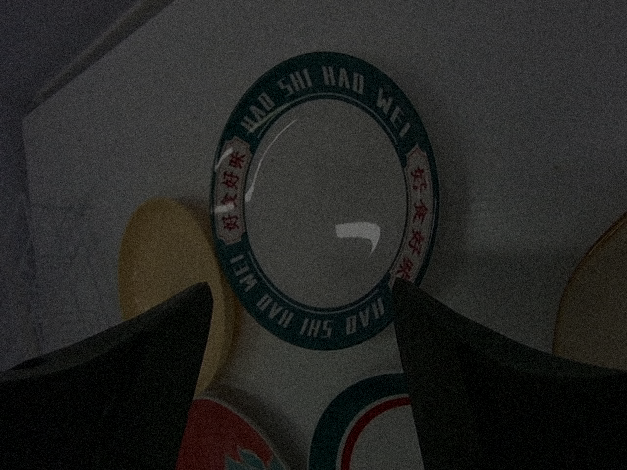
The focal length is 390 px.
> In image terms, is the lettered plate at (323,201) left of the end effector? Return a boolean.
false
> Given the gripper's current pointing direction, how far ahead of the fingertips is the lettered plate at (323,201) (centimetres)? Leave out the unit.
11.7
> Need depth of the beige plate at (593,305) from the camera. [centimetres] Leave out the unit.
16.5
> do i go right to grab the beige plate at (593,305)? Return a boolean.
true
